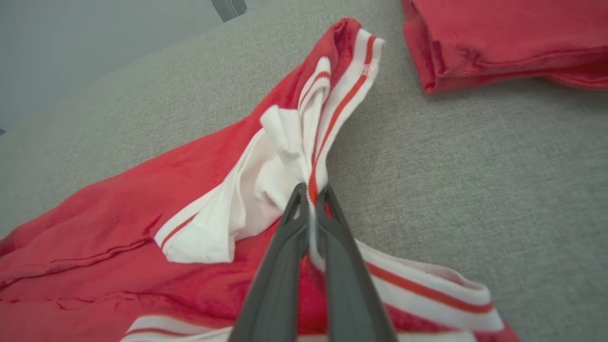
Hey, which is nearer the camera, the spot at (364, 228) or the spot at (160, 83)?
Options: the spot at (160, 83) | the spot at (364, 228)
the spot at (364, 228)
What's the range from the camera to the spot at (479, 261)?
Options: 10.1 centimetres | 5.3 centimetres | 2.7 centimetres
10.1 centimetres
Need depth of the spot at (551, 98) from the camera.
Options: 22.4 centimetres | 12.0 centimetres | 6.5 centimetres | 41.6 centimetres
12.0 centimetres
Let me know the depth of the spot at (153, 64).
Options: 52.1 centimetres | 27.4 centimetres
27.4 centimetres
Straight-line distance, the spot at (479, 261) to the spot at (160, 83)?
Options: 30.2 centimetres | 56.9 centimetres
30.2 centimetres
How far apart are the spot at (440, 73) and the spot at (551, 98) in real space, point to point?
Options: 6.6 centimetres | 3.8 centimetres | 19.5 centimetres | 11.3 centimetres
6.6 centimetres
